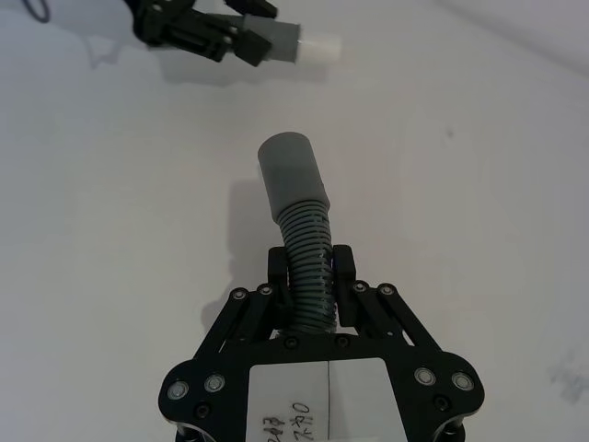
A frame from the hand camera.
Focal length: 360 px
The range from the camera to the point at (98, 44) is 28 centimetres.
From the lens, the point at (543, 373) is about 19 centimetres away.
Looking through the camera, the point at (165, 281) is about 20 centimetres away.
Weighing the point at (24, 124) against the point at (441, 68) for camera distance, the nearer is the point at (24, 124).
The scene depth at the point at (402, 289) is 21 centimetres.
